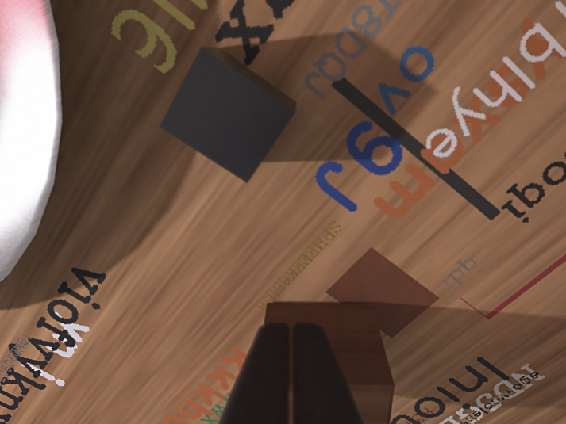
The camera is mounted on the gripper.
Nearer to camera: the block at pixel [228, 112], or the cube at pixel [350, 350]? the block
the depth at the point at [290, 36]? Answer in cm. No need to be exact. 12 centimeters
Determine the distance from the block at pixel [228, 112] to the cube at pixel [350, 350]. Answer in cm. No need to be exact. 9 centimeters
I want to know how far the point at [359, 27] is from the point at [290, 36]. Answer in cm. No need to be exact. 2 centimeters
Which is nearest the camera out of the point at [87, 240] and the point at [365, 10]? the point at [365, 10]
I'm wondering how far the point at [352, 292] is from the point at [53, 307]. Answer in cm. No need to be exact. 13 centimeters
